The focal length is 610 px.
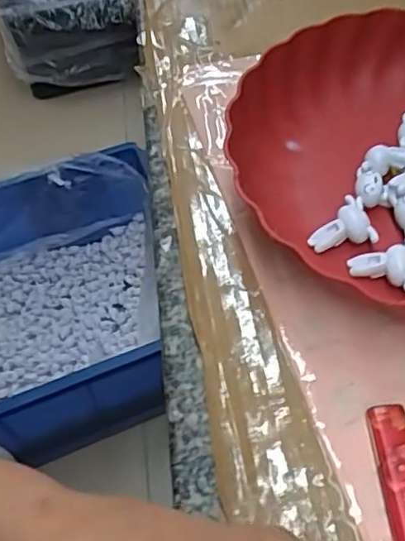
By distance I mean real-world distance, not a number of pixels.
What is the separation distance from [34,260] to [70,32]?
64.8cm

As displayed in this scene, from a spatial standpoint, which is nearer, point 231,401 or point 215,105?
point 231,401

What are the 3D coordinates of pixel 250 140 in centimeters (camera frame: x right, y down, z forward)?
(3.0, -8.2, 37.5)

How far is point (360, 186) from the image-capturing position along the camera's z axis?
0.357 metres

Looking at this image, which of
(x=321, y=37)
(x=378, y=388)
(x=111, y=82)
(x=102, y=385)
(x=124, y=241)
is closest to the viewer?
(x=378, y=388)

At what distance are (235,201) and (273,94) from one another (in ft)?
0.272

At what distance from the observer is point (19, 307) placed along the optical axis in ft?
4.062

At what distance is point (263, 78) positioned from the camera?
0.391 meters

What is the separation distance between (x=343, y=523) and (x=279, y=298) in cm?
11.7

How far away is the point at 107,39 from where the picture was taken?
1.569m

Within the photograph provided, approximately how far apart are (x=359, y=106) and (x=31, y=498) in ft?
1.124

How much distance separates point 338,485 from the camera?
0.282m

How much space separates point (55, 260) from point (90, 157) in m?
0.260

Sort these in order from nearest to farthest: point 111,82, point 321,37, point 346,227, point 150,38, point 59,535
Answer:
point 59,535, point 346,227, point 321,37, point 150,38, point 111,82

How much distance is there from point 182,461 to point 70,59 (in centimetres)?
150.6

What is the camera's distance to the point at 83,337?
117.6 centimetres

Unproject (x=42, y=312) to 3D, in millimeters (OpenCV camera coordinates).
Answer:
(-306, 77, 1228)

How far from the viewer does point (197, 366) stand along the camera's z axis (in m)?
0.332

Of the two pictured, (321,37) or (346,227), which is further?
(321,37)

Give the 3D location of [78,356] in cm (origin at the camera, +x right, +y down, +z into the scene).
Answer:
(-22.3, 15.2, 115.4)

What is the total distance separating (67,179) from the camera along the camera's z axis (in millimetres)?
1140

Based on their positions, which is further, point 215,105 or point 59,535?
point 215,105

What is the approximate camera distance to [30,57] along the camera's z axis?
1608 millimetres
